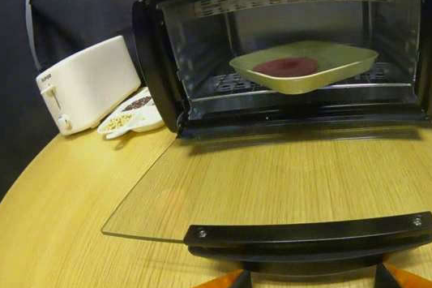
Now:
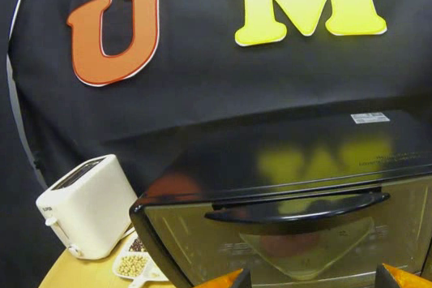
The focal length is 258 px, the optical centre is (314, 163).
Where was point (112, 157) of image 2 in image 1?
[118, 38]
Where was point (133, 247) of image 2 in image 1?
[122, 110]
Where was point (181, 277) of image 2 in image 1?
[163, 88]
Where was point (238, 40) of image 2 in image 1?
out of view
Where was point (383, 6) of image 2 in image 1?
out of view
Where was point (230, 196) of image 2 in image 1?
out of view
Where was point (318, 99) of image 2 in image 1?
out of view
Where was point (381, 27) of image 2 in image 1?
out of view
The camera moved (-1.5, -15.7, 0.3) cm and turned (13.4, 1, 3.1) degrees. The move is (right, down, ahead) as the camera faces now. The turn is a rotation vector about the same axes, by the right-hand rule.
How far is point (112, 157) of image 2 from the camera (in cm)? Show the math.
In image 1: (118, 38)
Lens distortion: too large to triangulate
Depth by eye ≈ 41.0 cm
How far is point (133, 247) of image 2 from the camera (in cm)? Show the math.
In image 1: (122, 110)
Lens distortion: too large to triangulate
Depth by eye ≈ 33.8 cm
